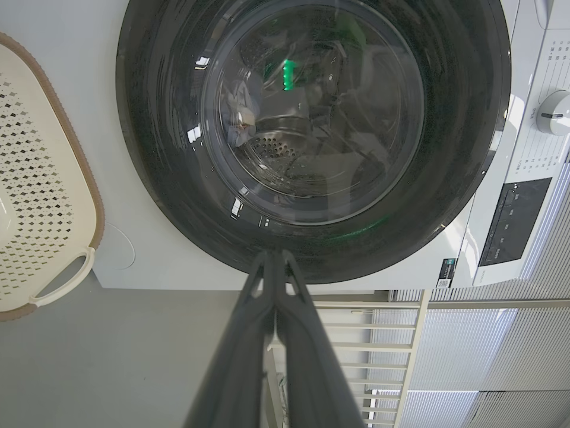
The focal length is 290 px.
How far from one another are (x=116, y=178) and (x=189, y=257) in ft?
0.555

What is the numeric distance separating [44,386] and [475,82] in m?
0.744

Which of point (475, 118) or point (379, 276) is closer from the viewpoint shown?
point (475, 118)

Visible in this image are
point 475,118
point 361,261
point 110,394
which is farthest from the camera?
point 110,394

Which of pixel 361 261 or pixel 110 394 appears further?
pixel 110 394

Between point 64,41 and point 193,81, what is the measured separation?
16.7cm

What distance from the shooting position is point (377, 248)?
0.407 m

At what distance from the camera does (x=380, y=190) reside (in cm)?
40.3

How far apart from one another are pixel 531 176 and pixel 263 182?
1.186 ft

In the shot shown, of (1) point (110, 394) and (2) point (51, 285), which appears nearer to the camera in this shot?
(2) point (51, 285)

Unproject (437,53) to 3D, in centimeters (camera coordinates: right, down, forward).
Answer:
(16.7, -17.6, 30.9)

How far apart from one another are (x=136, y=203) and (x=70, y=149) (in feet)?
0.378

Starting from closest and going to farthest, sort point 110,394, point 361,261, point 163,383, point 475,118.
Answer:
1. point 475,118
2. point 361,261
3. point 110,394
4. point 163,383

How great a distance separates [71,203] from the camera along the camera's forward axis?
0.409m

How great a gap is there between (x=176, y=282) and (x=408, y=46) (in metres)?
0.504

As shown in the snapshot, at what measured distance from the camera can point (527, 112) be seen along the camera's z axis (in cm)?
33.3

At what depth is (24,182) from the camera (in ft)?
1.293

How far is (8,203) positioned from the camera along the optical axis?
39.8 cm

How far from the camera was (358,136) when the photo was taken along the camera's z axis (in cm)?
39.7

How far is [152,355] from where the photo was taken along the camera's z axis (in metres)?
0.769

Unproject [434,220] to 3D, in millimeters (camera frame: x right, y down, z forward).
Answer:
(191, 9, 372)

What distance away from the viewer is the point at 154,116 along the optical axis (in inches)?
13.52

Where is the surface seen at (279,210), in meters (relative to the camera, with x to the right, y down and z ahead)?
(-0.009, -0.005, 0.444)
